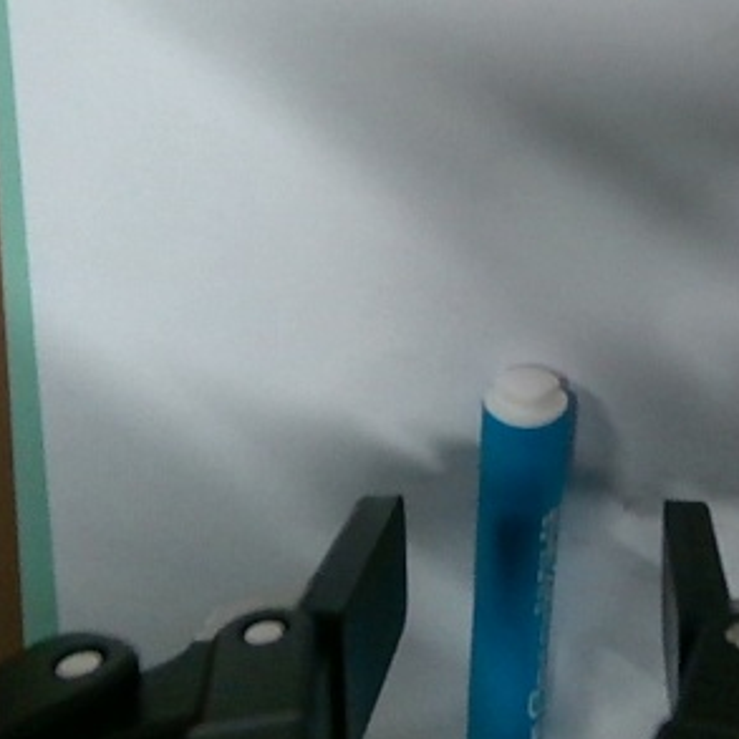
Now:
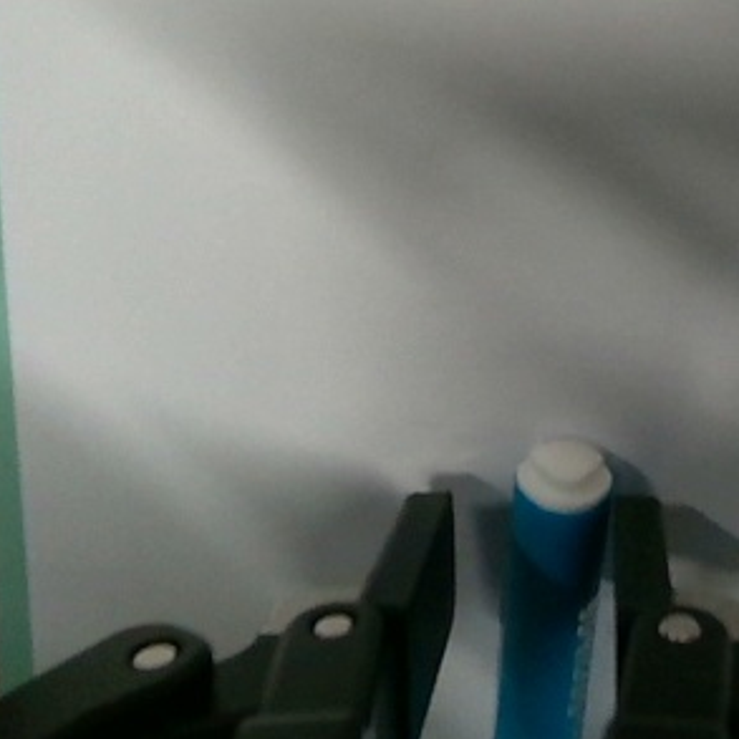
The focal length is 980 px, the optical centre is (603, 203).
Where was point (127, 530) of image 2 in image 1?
[139, 470]
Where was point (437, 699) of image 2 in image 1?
[424, 620]
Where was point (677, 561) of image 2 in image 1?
[638, 486]
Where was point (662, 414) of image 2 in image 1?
[621, 352]
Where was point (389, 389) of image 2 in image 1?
[376, 334]
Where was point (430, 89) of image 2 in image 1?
[408, 61]
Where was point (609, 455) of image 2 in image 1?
[567, 381]
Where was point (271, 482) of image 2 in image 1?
[270, 422]
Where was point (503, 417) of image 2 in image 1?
[479, 357]
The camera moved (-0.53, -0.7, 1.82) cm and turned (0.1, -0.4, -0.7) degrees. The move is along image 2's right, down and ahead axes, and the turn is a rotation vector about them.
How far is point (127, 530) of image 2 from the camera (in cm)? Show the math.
Match in image 1: (139, 470)
Lens distortion: small
With the camera's turn undone = (139, 470) rotated by (-0.1, 0.4, 0.7) degrees = (144, 465)
Disparity in y = 465 - 530 = -65 px
Pixels from centre = 465 - 203 = 262 px
Depth = (focal length × move down - pixels from centre × move ahead) / disparity = (980 × (-0.7) - 262 × 1.82) / (-65) = (-686 - 476.84) / (-65) = -1162.84 / (-65) = 17.9 cm
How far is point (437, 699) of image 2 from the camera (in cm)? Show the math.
Match in image 1: (424, 620)
Lens distortion: small
With the camera's turn undone = (424, 620) rotated by (-0.1, 0.4, 0.7) degrees = (426, 619)
Disparity in y = 619 - 699 = -80 px
Pixels from centre = 619 - 203 = 416 px
Depth = (focal length × move down - pixels from centre × move ahead) / disparity = (980 × (-0.7) - 416 × 1.82) / (-80) = (-686 - 757.12) / (-80) = -1443.12 / (-80) = 18.0 cm
